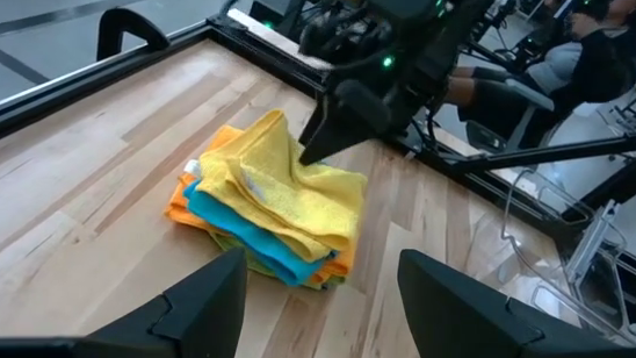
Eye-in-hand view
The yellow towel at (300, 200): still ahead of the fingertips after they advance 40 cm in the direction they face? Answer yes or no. no
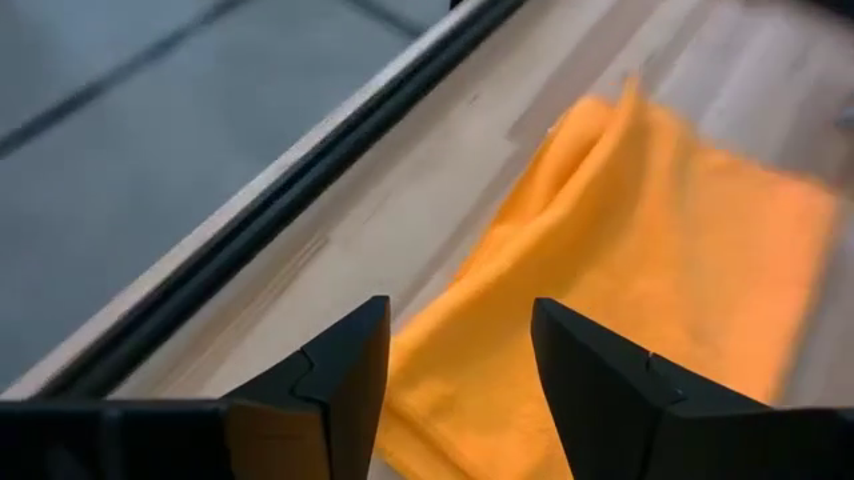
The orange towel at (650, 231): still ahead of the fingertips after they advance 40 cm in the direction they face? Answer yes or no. no
